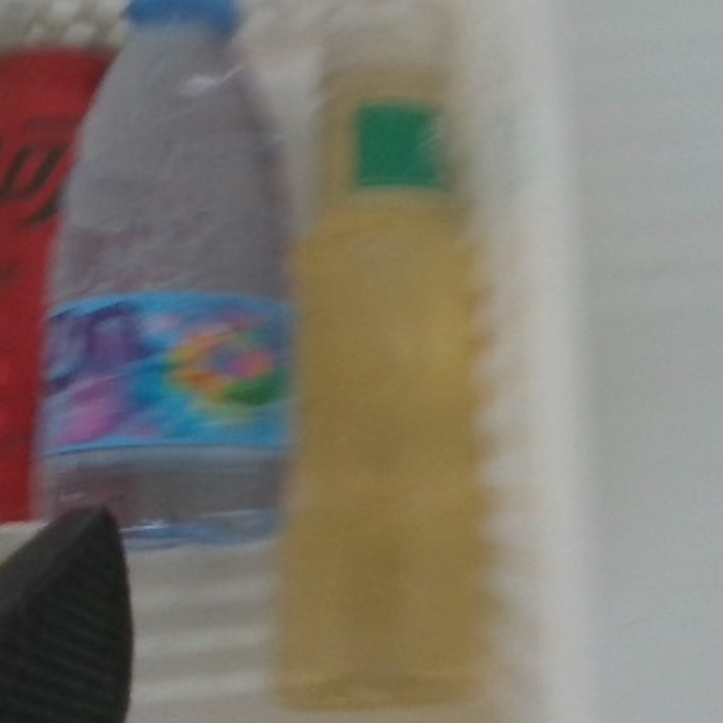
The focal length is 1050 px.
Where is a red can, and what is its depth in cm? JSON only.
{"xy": [31, 93], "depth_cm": 32.9}
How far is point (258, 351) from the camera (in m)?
0.27
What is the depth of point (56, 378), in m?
0.27
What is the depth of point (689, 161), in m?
0.38
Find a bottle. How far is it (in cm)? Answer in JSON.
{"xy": [165, 411], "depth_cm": 26.0}
